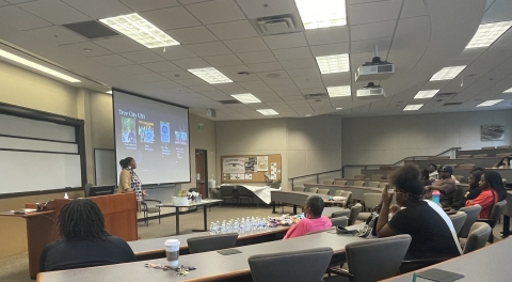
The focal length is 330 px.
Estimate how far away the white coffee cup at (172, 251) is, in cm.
210.7
